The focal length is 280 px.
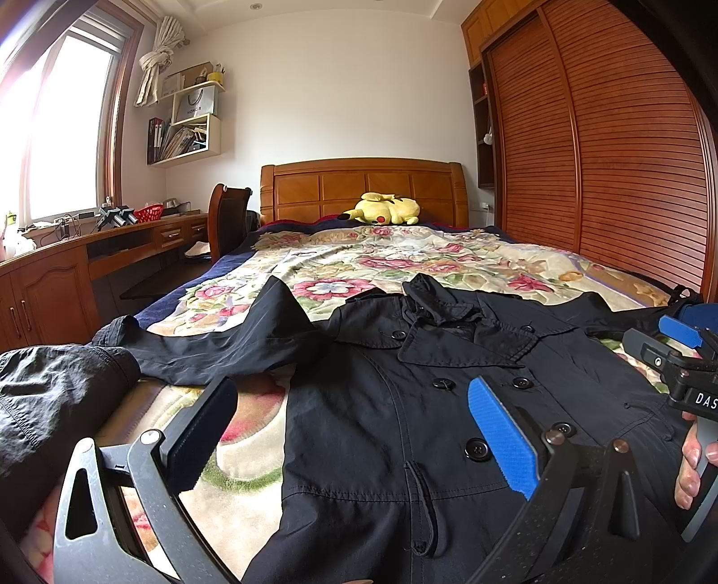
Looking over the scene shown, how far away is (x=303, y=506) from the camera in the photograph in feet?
0.472

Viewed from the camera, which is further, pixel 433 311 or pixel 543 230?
pixel 543 230

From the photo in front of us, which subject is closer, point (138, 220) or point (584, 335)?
point (584, 335)

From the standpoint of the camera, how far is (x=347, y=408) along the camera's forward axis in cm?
26.0

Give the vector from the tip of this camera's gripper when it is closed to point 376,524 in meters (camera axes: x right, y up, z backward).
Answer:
(0.016, -0.110, -0.007)

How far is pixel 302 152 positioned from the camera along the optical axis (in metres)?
1.743

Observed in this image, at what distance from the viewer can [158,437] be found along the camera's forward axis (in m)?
0.062

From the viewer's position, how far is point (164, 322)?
0.478 metres

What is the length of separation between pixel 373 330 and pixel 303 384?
0.550 ft

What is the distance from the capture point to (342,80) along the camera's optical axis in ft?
5.102

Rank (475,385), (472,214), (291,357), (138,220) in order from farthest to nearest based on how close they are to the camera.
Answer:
(472,214)
(138,220)
(291,357)
(475,385)

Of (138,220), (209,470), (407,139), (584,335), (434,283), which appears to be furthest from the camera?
(407,139)

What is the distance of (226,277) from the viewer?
838mm

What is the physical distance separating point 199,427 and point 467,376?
0.987 feet

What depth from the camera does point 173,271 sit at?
1.244 m

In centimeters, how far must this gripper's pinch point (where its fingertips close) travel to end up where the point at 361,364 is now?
20.7

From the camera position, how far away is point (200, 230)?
5.415ft

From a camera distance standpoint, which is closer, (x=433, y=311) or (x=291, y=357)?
(x=291, y=357)

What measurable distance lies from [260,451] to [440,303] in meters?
0.414

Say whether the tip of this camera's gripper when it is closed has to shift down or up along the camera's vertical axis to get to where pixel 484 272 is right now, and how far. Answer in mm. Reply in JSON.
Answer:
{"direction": "up", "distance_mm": 127}

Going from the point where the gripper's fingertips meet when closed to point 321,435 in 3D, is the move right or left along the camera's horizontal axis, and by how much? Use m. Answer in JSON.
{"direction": "left", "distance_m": 0.026}

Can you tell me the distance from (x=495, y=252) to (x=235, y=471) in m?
1.172

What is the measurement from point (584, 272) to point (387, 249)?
0.841 meters

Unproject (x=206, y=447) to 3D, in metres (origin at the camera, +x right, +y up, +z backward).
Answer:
(-0.049, -0.050, -0.076)

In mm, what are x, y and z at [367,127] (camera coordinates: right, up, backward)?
(113, 1247, -1700)

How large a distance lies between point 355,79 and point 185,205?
1597 mm

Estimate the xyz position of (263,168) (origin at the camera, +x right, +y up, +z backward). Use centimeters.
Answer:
(-62.0, 93.7, -172.5)
